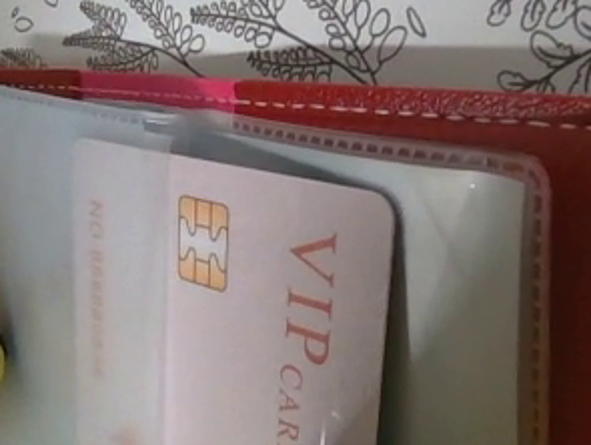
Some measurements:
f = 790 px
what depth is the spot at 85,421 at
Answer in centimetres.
12.5

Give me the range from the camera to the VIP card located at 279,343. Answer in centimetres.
9.3

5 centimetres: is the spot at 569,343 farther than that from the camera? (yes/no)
yes

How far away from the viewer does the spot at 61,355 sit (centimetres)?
12.7

